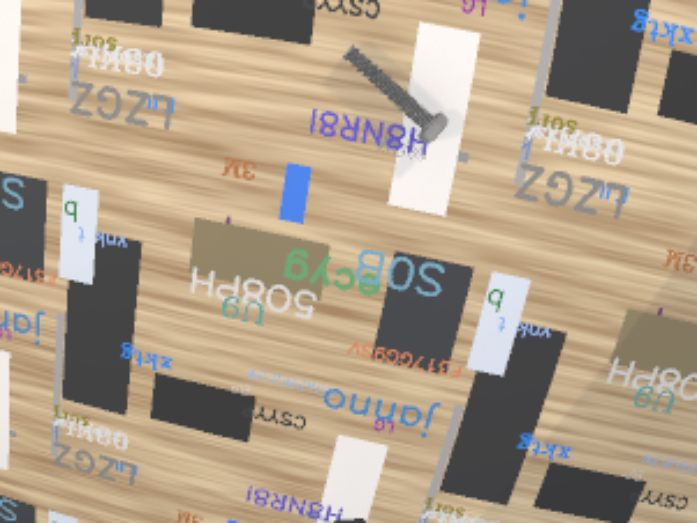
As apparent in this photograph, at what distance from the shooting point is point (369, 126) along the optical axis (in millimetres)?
290

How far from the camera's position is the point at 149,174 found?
0.30 metres

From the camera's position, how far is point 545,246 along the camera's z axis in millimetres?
299

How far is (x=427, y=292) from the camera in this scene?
12.19 inches

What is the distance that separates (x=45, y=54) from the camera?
0.29 meters

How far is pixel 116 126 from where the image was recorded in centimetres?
29.9

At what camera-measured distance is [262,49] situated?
0.28 meters

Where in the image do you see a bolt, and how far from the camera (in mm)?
[399,96], 278 mm

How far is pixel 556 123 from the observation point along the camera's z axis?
11.13 inches
